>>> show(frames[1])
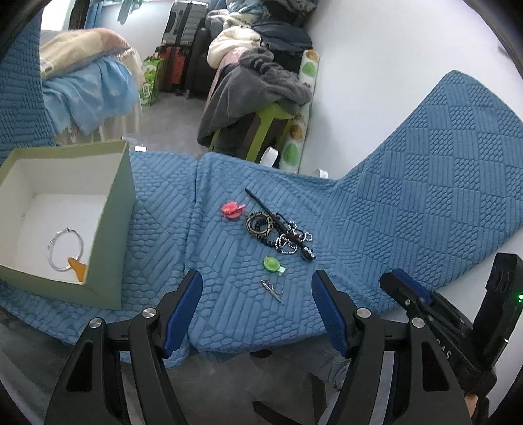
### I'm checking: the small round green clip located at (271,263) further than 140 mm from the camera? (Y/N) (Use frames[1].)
Y

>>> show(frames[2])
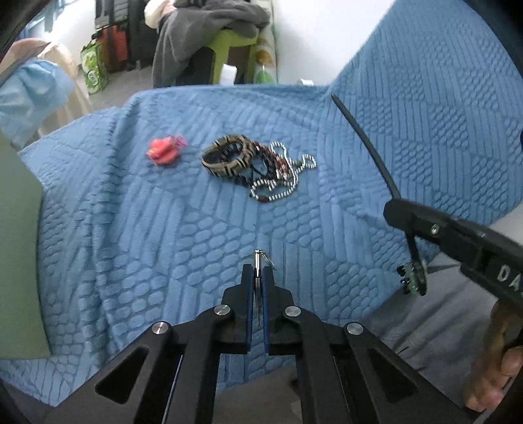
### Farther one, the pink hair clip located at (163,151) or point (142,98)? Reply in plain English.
Point (142,98).

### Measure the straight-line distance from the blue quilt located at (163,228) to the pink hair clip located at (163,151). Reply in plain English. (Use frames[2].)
Best guess: 70 mm.

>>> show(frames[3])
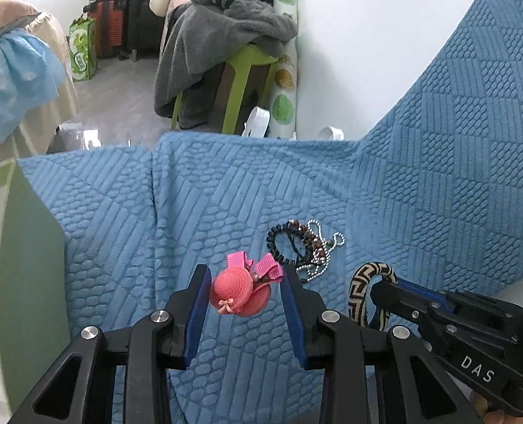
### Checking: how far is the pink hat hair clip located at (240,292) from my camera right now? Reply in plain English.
I'd say 107 mm.

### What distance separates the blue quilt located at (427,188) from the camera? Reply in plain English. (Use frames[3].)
About 312 mm.

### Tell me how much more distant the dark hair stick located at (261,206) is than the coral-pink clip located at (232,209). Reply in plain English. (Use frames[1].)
About 51 mm further away.

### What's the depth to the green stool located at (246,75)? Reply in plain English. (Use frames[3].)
604 mm.

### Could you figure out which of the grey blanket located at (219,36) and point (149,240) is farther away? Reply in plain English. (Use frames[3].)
My answer is the grey blanket located at (219,36).

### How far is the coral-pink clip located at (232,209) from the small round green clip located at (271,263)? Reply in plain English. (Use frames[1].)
Close to 103 mm.

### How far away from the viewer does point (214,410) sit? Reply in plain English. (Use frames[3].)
Point (214,410) sits about 147 mm away.

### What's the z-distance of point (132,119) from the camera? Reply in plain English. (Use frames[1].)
Its depth is about 714 mm.

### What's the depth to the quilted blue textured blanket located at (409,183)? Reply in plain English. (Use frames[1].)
The quilted blue textured blanket located at (409,183) sits about 327 mm away.

